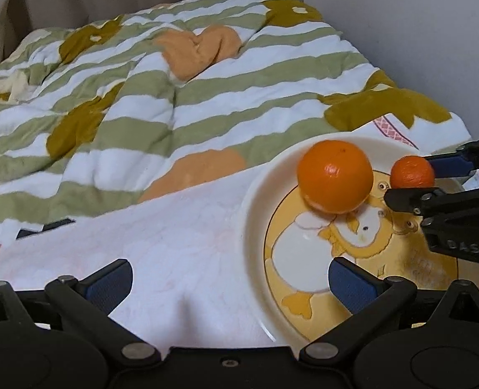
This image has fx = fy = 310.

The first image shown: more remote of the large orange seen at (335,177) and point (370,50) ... point (370,50)
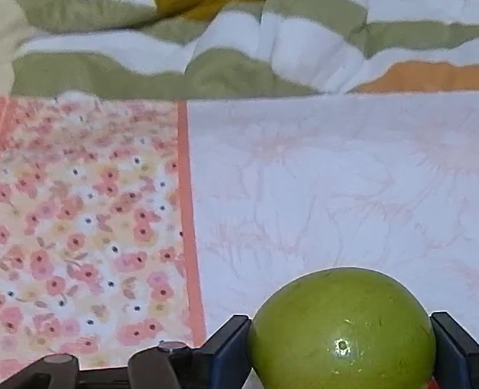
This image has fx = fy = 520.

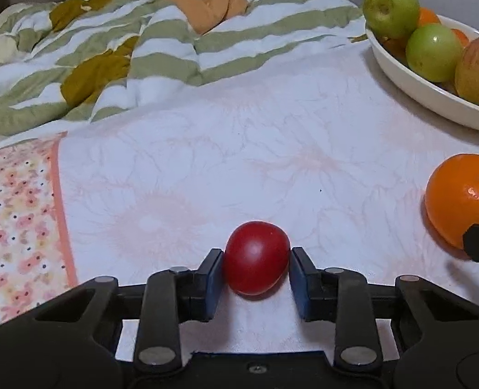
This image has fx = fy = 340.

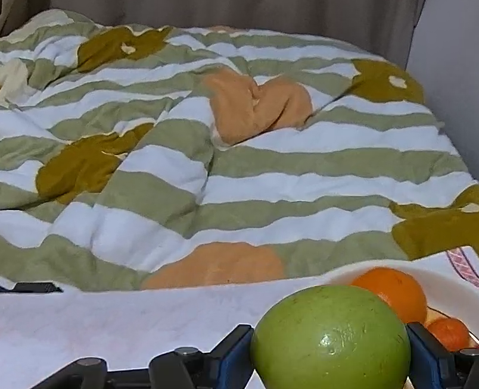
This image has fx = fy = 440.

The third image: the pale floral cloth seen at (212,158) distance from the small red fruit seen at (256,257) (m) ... 0.09
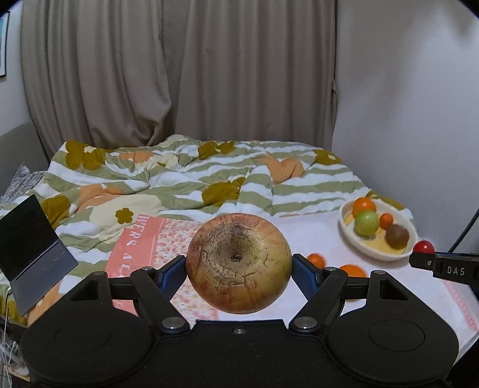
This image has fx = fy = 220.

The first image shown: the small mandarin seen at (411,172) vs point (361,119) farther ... point (361,119)
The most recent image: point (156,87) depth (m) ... 1.10
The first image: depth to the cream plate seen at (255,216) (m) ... 0.22
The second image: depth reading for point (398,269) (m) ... 0.23
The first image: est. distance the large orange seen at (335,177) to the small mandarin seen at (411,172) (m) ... 0.06
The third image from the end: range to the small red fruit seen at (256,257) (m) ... 0.15
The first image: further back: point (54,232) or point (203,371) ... point (54,232)
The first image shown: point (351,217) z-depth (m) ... 0.24
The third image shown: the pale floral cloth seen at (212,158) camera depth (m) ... 0.21
